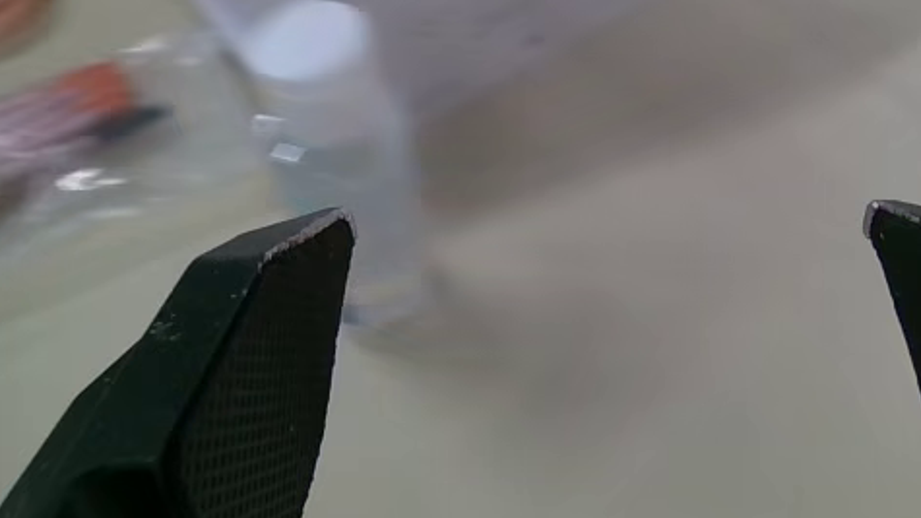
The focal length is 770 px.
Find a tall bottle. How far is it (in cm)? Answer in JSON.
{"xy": [336, 129], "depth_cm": 14.5}
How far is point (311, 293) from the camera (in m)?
0.084
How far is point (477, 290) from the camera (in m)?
0.220
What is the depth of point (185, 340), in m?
0.063
